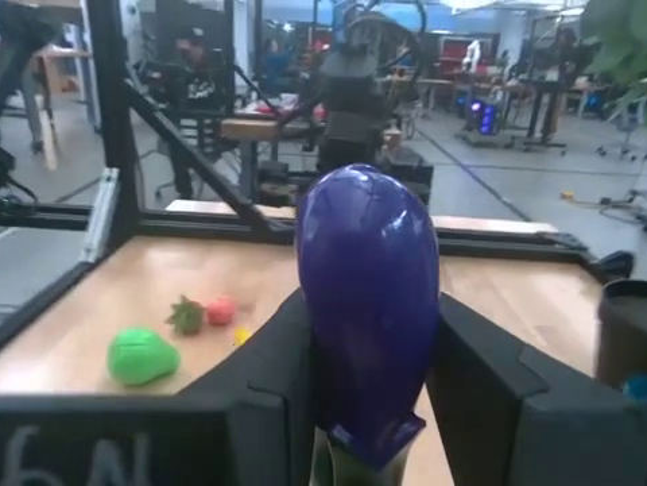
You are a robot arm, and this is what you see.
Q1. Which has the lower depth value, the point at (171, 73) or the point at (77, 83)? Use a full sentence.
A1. For the point at (171, 73) versus the point at (77, 83), closer to the camera is the point at (171, 73).

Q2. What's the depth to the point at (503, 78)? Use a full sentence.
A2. The z-distance from the camera to the point at (503, 78) is 4.79 m.

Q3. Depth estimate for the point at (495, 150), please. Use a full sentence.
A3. In this image, the depth of the point at (495, 150) is roughly 4.83 m.

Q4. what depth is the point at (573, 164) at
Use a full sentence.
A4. The point at (573, 164) is at a depth of 4.69 m.

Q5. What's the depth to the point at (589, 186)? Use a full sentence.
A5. The z-distance from the camera to the point at (589, 186) is 3.99 m.

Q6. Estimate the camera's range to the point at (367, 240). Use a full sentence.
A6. Measured from the camera, the point at (367, 240) is 0.08 m away.

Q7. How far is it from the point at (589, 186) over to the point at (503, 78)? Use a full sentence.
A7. The distance of the point at (589, 186) from the point at (503, 78) is about 1.59 m.

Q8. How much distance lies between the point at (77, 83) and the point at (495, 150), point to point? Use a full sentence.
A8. Measured point to point, the point at (77, 83) and the point at (495, 150) are 4.58 m apart.

